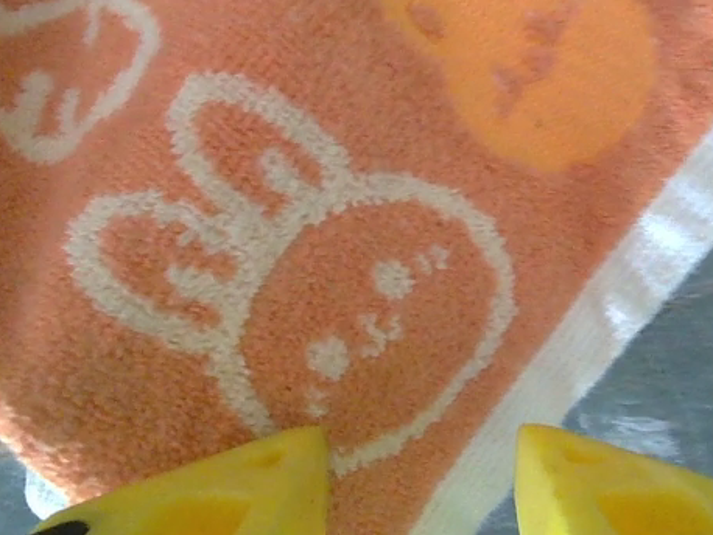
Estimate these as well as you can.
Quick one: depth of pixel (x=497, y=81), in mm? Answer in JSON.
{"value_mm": 105}

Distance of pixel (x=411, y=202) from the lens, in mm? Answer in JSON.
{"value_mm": 108}

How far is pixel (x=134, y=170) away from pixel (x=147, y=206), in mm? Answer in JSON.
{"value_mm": 6}

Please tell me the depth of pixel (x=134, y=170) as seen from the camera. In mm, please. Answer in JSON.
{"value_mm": 100}

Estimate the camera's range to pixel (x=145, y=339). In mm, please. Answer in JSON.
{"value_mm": 96}

